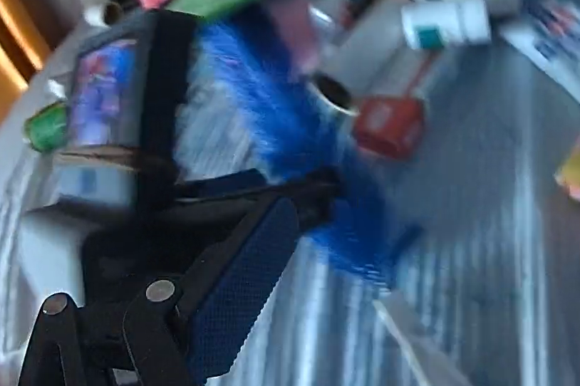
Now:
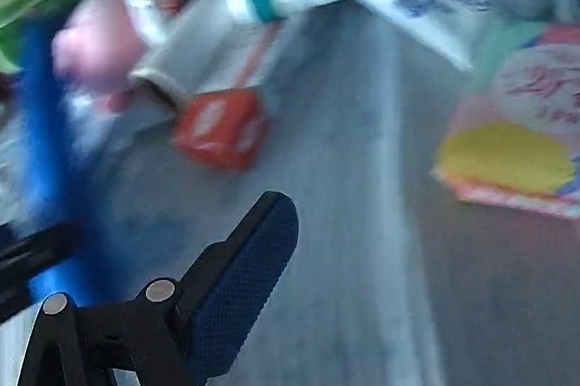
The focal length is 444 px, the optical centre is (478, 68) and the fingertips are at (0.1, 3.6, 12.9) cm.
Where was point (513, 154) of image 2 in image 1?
out of view
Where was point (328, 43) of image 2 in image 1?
[478, 70]
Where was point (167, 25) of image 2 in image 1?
[340, 36]
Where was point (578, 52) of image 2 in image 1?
out of view
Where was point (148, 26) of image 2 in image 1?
[325, 35]
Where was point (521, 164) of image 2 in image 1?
out of view
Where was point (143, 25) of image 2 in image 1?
[322, 34]
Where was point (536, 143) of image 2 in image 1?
out of view
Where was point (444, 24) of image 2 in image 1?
[571, 69]
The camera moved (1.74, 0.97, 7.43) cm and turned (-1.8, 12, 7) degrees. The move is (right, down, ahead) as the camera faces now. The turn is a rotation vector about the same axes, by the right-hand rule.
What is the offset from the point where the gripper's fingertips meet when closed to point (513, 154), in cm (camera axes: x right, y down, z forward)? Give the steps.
Match in image 1: out of view, so can't triangulate
Depth ≈ 13.6 cm
Right of the camera = (x - centre x) * depth / focal length = (513 - 478) * 13.6 / 444 = 1.1 cm
Down from the camera = (y - centre y) * depth / focal length = (154 - 68) * 13.6 / 444 = 2.6 cm
From the fingertips = (right, down, depth) - fingertips = (1.1, 2.6, 13.6) - (0.1, 3.6, 12.9) = (1.0, -1.0, 0.7) cm
Between the fingers? maybe
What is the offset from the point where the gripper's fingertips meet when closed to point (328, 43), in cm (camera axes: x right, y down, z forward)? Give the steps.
Match in image 1: (478, 70)
Lens distortion: too large to triangulate
Depth ≈ 24.1 cm
Right of the camera ≈ -8.5 cm
Down from the camera ≈ -1.4 cm
From the fingertips = (right, down, depth) - fingertips = (-8.5, -1.4, 24.1) - (0.1, 3.6, 12.9) = (-8.6, -5.0, 11.2) cm
Between the fingers? no
